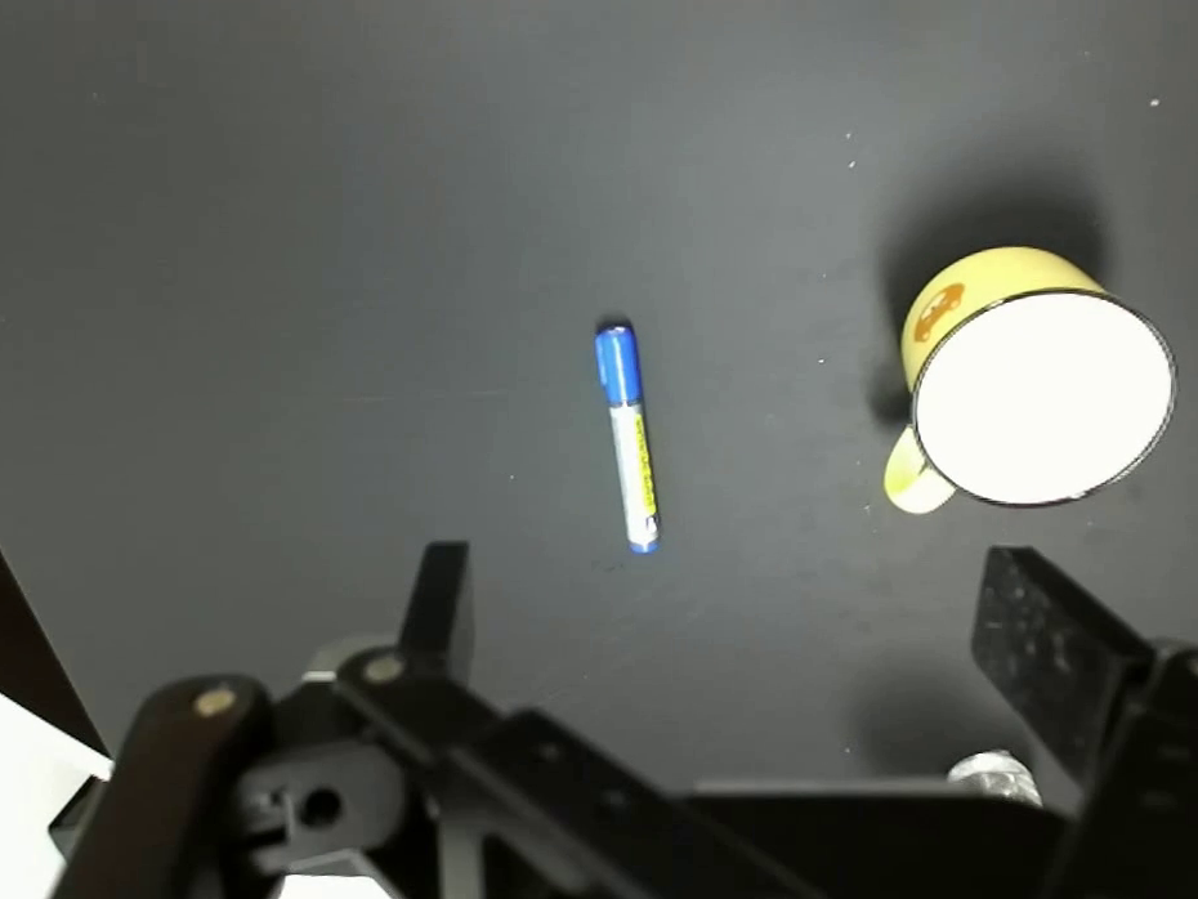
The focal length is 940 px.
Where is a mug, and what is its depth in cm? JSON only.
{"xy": [1038, 365], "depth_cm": 37.4}
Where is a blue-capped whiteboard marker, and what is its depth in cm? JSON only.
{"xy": [615, 343], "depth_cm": 48.1}
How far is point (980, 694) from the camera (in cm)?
55.9
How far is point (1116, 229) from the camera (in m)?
0.426
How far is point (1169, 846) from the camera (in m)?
0.078
